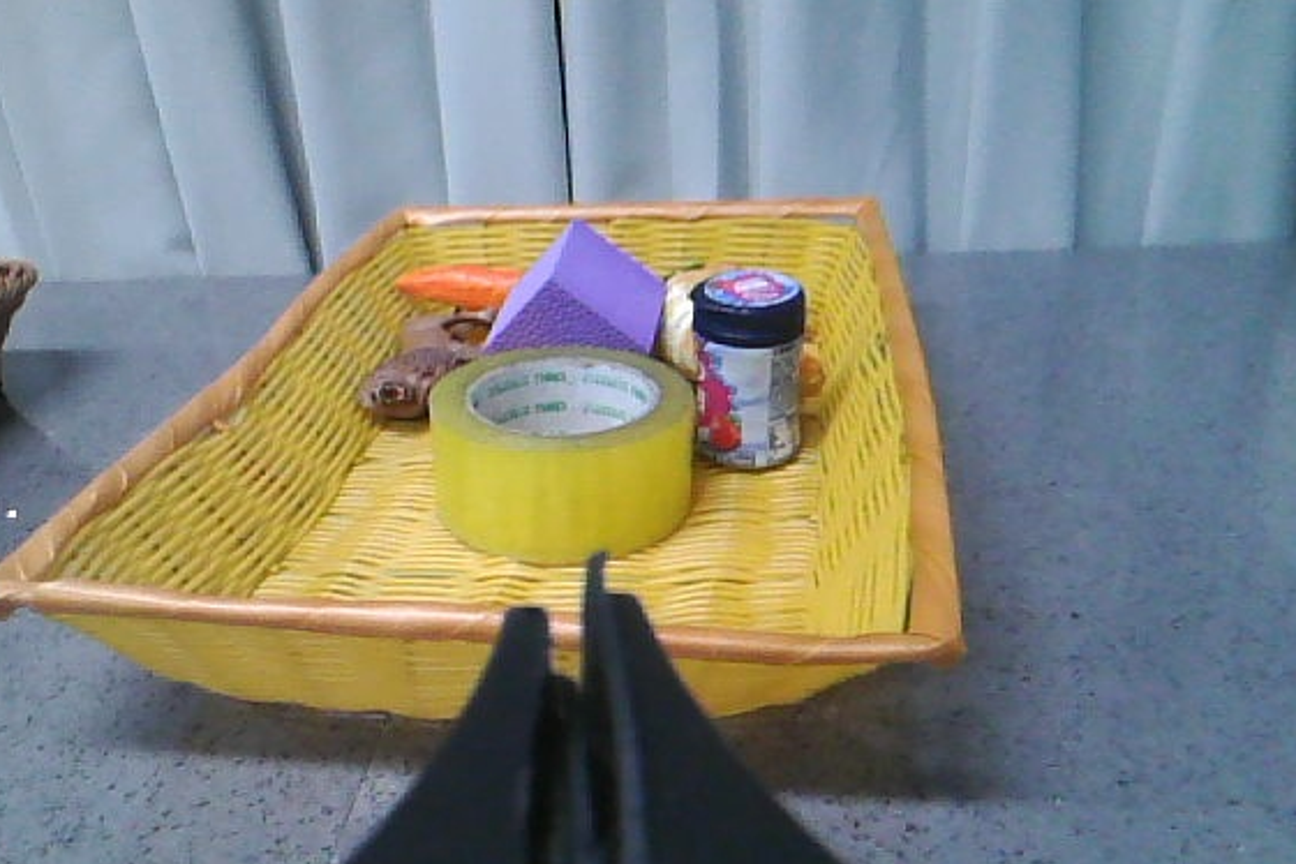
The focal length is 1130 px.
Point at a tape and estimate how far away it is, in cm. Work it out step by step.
Location: (562, 451)
Endpoints: (433, 456), (694, 456)
Apparent span = 694 − 433 = 261 px
True span ≈ 10.5 cm
Depth = focal length × true span ÷ apparent span = 1130 × 10.5 ÷ 261 = 45.5 cm
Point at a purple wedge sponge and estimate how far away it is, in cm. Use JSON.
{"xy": [583, 296], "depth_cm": 52.6}
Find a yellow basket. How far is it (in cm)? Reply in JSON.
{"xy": [343, 652], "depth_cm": 34.3}
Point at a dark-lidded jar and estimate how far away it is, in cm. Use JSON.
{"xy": [751, 370], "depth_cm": 48.2}
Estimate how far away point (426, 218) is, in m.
0.670
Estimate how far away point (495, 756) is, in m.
0.084
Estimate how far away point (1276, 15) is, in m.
0.694
